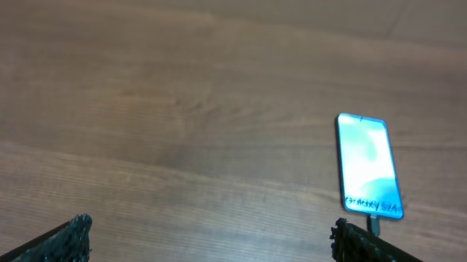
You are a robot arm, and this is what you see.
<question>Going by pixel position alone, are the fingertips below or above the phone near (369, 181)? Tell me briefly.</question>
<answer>The fingertips appear below the phone near (369, 181) in the photo.</answer>
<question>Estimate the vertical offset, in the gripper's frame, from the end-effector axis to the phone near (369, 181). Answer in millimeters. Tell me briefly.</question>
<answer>It's 125mm down in the gripper's frame.</answer>
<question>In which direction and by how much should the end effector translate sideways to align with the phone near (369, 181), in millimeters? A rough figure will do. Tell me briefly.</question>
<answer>208mm right.</answer>
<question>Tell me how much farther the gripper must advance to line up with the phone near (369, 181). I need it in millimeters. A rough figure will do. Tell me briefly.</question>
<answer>It's 215mm.</answer>
